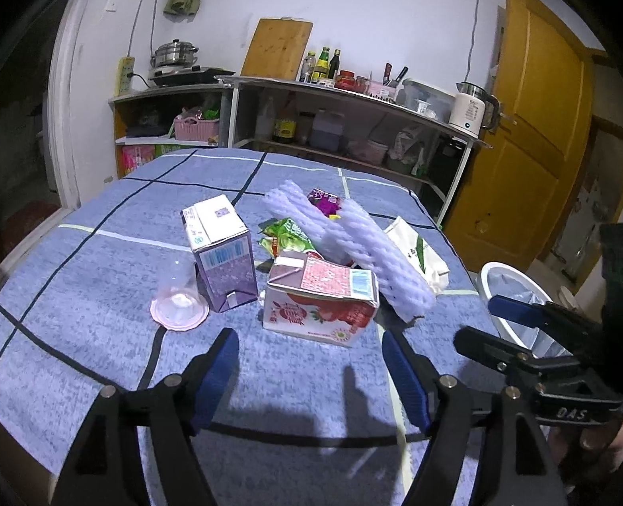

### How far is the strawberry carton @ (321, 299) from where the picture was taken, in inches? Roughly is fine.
6

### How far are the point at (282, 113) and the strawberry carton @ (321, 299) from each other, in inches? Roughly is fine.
48

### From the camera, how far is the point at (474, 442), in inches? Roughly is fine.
4

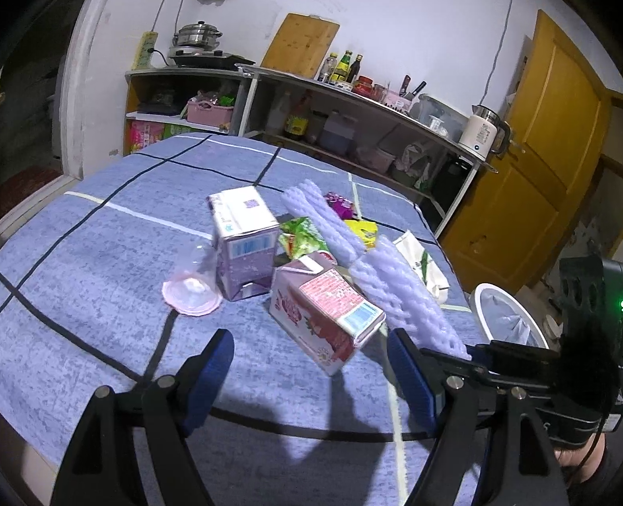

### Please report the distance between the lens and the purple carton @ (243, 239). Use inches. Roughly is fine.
6

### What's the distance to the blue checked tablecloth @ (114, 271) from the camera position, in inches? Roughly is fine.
6

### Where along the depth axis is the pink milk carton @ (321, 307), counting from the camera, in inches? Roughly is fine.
6

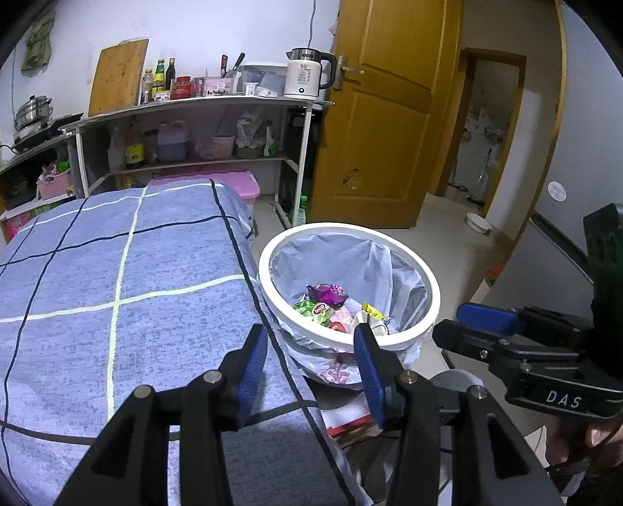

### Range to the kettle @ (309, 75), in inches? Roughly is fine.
31

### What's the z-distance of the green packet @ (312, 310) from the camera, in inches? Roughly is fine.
12

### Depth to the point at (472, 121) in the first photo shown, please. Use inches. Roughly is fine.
29

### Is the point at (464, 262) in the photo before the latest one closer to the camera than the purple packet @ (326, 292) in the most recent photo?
No.

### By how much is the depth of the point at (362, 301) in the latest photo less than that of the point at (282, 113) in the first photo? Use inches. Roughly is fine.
27

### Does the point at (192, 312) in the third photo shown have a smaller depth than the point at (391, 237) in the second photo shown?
Yes.

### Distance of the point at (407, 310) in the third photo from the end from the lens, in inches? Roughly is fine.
7

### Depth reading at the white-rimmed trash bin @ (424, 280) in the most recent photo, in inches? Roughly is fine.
13

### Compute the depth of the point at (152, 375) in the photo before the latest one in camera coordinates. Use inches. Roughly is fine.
4

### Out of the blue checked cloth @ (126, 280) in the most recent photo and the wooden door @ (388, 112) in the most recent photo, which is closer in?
blue checked cloth

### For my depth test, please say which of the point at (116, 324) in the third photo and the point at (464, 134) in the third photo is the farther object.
point at (464, 134) in the third photo

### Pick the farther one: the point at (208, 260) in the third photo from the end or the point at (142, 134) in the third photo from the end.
point at (142, 134) in the third photo from the end

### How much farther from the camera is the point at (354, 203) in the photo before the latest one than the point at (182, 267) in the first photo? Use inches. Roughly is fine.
8

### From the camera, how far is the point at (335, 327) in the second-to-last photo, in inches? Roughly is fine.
5

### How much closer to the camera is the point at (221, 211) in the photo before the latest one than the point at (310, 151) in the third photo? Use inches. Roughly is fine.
41

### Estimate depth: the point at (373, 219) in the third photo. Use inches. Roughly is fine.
59

